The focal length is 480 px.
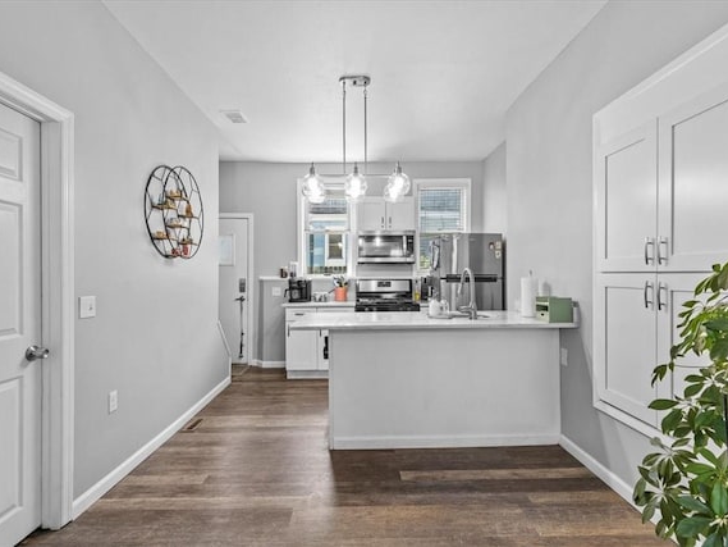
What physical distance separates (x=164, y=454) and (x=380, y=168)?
453cm

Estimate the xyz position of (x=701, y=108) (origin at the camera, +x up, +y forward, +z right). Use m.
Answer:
(0.66, 1.95, 1.36)

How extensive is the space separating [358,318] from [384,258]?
2.59 meters

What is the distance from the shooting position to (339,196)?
6444 millimetres

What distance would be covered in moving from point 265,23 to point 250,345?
14.3 ft

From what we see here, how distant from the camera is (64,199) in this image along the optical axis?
228 centimetres

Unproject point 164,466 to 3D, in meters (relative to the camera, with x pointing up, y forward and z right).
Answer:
(-1.24, 3.03, -1.28)

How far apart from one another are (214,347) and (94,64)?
9.48 ft

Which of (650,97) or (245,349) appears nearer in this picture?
(650,97)

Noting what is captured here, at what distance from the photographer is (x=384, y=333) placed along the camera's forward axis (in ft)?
11.0

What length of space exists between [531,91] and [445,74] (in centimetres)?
74

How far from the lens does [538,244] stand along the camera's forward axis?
379 centimetres

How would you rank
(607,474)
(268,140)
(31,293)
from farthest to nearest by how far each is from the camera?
(268,140), (607,474), (31,293)

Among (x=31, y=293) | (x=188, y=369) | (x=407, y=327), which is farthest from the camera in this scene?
(x=188, y=369)

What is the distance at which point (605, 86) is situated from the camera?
2.76 meters

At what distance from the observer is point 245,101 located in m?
4.18

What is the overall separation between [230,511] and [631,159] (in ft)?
8.96

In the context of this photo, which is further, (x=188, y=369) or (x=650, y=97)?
(x=188, y=369)

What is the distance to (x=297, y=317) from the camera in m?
5.98

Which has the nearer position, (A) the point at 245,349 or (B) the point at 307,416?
(B) the point at 307,416

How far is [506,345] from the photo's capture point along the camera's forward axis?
340 cm

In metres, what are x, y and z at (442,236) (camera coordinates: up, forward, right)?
(0.44, 5.64, 0.92)

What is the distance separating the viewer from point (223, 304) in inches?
251
